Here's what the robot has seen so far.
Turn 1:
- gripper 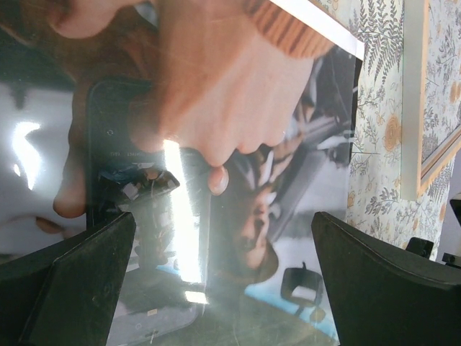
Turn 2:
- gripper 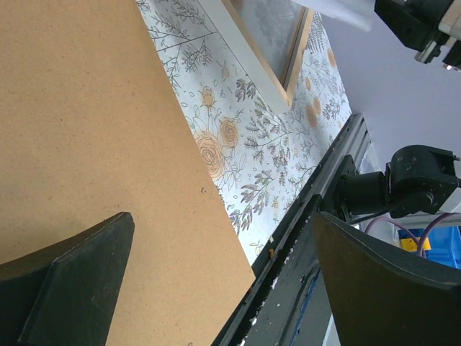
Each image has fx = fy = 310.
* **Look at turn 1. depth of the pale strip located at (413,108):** 0.384 m
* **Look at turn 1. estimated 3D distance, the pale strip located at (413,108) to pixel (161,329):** 0.380 m
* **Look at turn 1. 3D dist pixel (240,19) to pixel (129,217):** 0.130 m
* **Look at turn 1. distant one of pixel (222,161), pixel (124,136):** pixel (222,161)
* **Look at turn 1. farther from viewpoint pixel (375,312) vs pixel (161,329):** pixel (161,329)
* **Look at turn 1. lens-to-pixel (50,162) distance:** 0.125 m
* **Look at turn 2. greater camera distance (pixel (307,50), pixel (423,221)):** pixel (423,221)
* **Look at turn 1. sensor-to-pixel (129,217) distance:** 0.142 m
